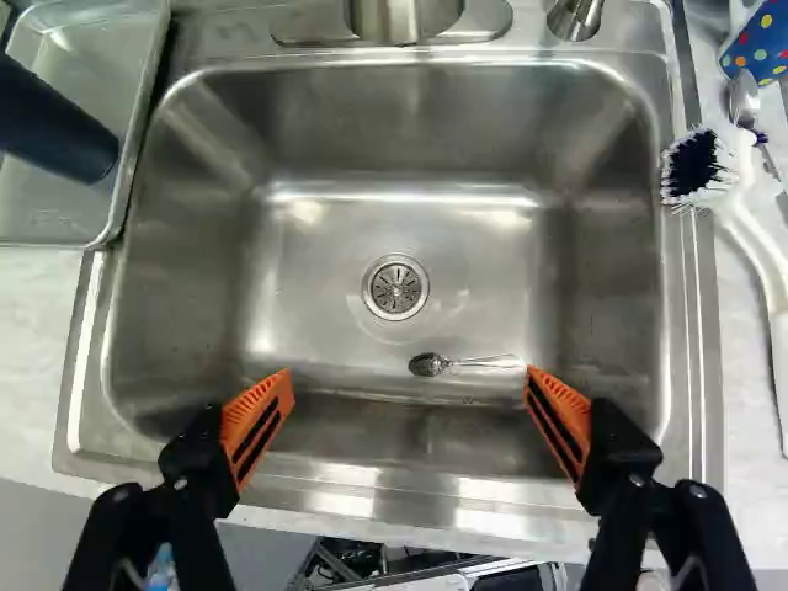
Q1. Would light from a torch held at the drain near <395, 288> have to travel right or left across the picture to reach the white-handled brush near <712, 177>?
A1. Right.

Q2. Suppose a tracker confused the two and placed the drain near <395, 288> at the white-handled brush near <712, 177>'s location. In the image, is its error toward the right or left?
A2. Right.

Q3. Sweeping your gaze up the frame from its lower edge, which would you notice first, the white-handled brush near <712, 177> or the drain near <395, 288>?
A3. The drain.

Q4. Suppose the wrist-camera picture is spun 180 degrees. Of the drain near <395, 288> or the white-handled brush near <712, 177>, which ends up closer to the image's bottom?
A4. The white-handled brush.

